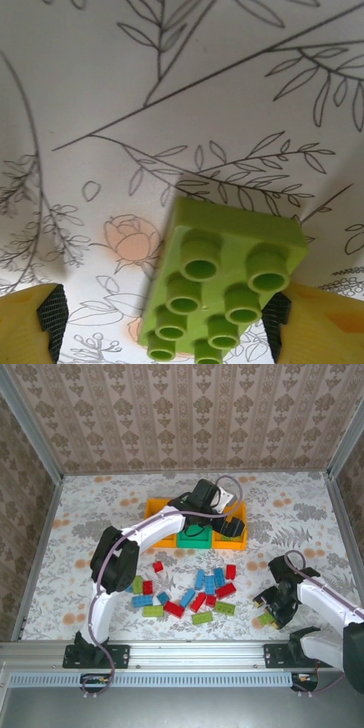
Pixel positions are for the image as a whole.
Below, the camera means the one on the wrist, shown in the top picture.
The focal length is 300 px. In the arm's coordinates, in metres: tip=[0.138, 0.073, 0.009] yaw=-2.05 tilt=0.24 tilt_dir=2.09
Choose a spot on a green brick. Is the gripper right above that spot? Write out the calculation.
Green brick: at (226, 281)
Going straight down, the gripper lands at: (163, 294)
Gap right in the image ≈ 0.017 m
Gap up in the image ≈ 0.019 m
Image right, in the arm's axes = (cos(yaw), sin(yaw)) = (cos(-2.05), sin(-2.05)) = (-0.461, -0.887)
Image up, in the arm's axes = (-sin(yaw), cos(yaw)) = (0.887, -0.461)
Move = gap right × image right + gap up × image up = 0.017 × (-0.461, -0.887) + 0.019 × (0.887, -0.461) = (0.009, -0.024) m
Target = tip + move = (0.138, 0.073) + (0.009, -0.024) = (0.147, 0.049) m
Distance to move = √(0.009² + (-0.024)²) = 0.026 m
Lined up (within 0.02 m)? 0.026 ≥ 0.02, so no
